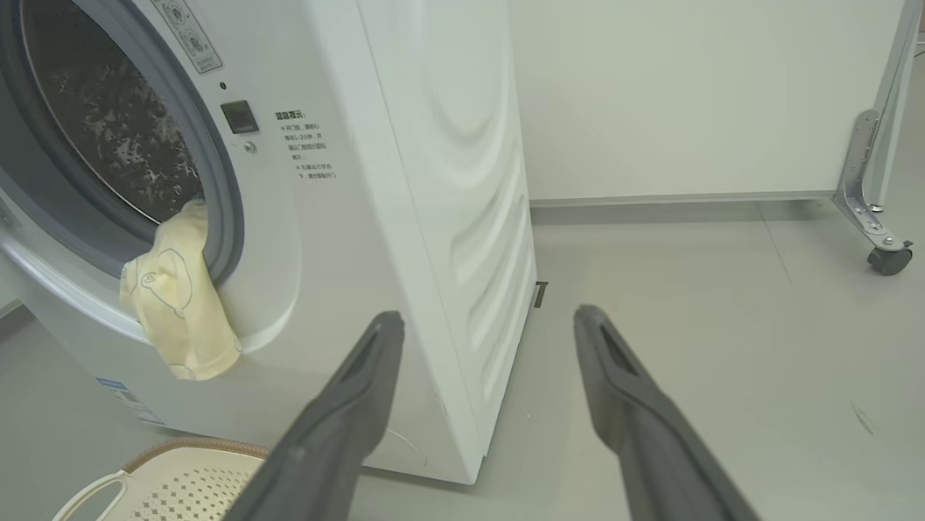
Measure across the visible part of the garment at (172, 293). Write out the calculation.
True size ~ 16.6 cm
Endpoints: (157, 230), (194, 379)
Apparent size = sqrt((194 - 157)**2 + (379 - 230)**2) = 154 px
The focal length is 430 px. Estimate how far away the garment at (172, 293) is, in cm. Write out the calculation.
Distance = focal length * true size / apparent size = 430 * 16.6 / 154 = 46.4 cm
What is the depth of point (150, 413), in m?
0.66
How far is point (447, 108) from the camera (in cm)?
40.8
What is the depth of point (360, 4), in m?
0.28
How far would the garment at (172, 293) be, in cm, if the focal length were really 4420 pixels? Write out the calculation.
Distance = focal length * true size / apparent size = 4420 * 16.6 / 154 = 476.4 cm
